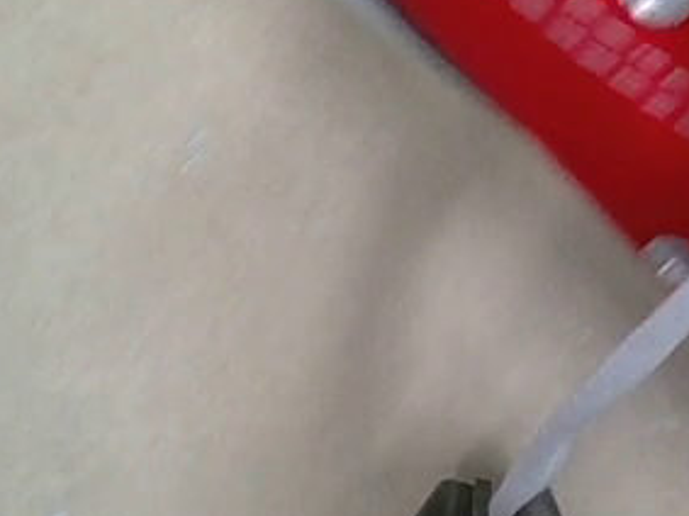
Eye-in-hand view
### Under 2.2 inches from the camera, pixel (566, 62)?
Nope

### Where along the depth axis is pixel (395, 193), counting from the camera? (Unit: inches) Digits only.
5.7

### Guess how far pixel (144, 64) is from the lens. (Unit: inches) Digits only.
5.6

